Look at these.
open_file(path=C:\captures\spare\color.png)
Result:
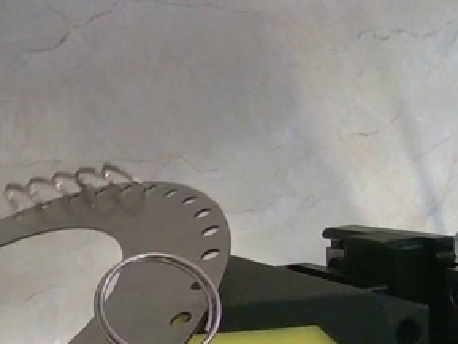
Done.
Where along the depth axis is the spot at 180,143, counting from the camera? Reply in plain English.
33.8 centimetres, roughly.
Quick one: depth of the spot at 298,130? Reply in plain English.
Its depth is about 40.9 centimetres.
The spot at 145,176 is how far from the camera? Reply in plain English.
Close to 32.0 centimetres.
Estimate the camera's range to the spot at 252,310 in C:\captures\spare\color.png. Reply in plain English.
Close to 12.5 centimetres.
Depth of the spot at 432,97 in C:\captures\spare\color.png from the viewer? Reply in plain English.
Roughly 52.7 centimetres.
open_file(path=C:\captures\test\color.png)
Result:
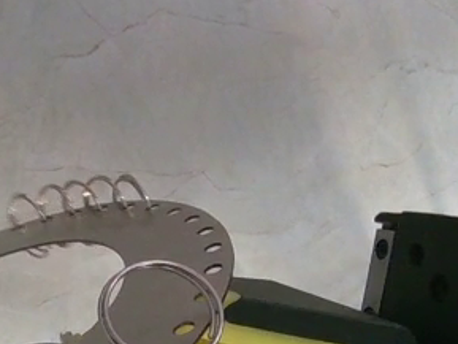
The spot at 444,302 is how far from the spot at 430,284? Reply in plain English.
That's roughly 0.7 centimetres.
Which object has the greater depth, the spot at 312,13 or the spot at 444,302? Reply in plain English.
The farther one is the spot at 312,13.
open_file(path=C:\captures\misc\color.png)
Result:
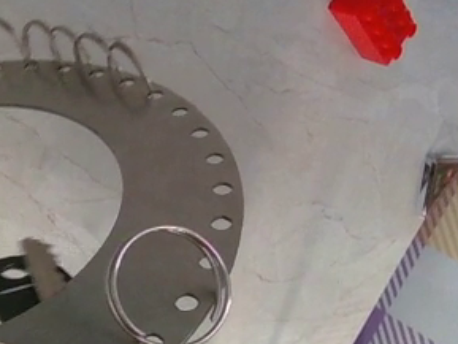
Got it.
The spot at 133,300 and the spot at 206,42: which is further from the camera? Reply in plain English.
The spot at 206,42.
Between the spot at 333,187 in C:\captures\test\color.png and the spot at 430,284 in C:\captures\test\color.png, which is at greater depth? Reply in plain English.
The spot at 333,187 in C:\captures\test\color.png lies farther out.
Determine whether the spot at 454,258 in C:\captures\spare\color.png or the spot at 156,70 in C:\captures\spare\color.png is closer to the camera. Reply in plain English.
The nearer one is the spot at 454,258 in C:\captures\spare\color.png.
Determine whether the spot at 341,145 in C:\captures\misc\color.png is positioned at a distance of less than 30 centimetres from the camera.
No.
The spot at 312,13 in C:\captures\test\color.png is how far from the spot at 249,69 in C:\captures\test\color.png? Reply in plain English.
That's roughly 6.8 centimetres.
